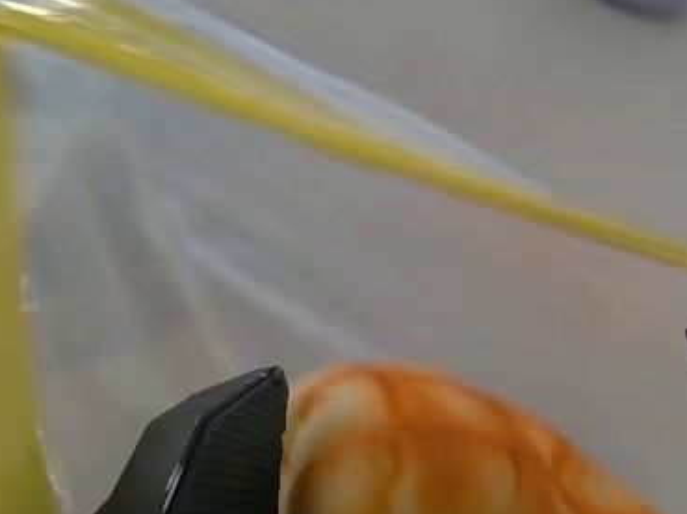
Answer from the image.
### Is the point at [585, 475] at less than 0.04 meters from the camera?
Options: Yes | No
No

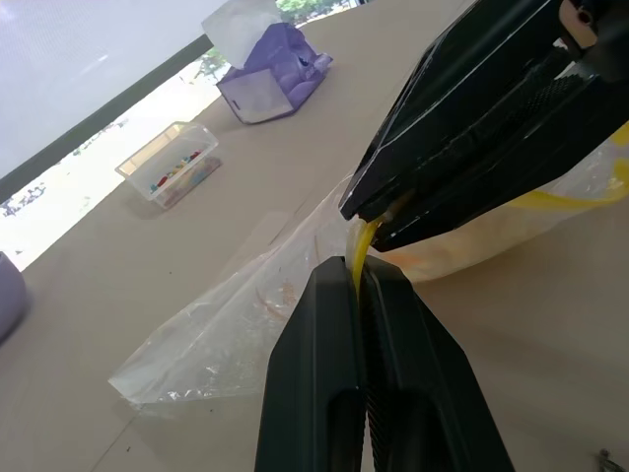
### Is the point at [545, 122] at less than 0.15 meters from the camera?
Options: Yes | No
Yes

